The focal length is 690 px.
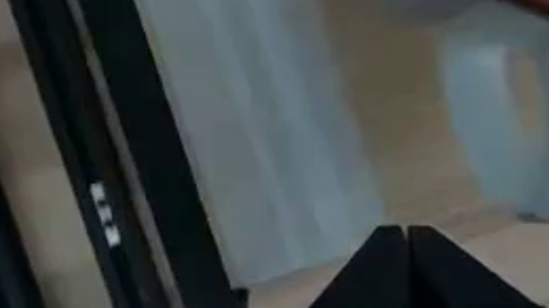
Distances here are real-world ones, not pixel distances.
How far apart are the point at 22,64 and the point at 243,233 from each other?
19.2 centimetres

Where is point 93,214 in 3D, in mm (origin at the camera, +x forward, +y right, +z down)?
(323, -81, 27)

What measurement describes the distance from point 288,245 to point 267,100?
0.130 feet

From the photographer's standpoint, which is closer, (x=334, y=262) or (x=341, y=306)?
(x=341, y=306)

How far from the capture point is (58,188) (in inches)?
13.19

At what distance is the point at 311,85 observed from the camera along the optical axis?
0.183 metres

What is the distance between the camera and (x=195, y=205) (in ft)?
0.520

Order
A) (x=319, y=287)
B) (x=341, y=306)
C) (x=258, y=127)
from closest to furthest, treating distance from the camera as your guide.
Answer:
1. (x=341, y=306)
2. (x=258, y=127)
3. (x=319, y=287)

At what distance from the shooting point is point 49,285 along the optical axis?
0.338 m

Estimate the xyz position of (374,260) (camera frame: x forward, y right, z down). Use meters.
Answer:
(0.089, 0.013, 0.014)

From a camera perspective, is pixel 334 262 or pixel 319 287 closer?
pixel 334 262

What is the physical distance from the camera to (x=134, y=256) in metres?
0.327

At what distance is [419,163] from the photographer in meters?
0.185

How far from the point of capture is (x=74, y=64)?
0.318m

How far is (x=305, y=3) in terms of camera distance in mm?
182

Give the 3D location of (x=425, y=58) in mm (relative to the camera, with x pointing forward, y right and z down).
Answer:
(184, 42, -26)

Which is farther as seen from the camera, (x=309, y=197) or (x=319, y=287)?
(x=319, y=287)

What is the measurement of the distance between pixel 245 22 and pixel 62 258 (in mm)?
199

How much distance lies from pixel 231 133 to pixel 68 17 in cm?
16.6

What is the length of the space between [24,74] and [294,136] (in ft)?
0.633

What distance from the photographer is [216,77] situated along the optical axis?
18.3 centimetres

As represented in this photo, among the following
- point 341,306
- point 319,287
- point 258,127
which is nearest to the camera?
point 341,306
